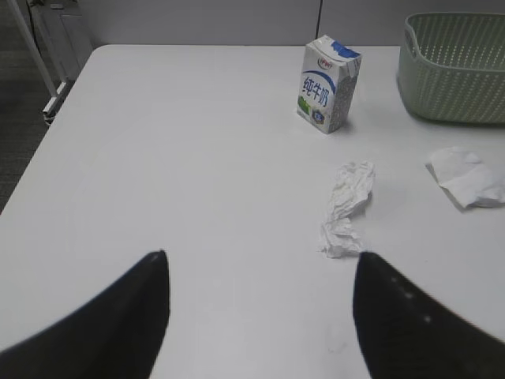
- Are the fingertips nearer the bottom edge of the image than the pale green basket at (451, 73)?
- Yes.
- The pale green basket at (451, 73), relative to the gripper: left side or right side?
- Relative to the end effector, the pale green basket at (451, 73) falls on the right.
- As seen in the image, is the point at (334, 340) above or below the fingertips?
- In the image, the point at (334, 340) is below the fingertips.
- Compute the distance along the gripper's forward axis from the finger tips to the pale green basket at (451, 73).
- For the fingertips to be even with the pale green basket at (451, 73), the arm must advance 383 mm.
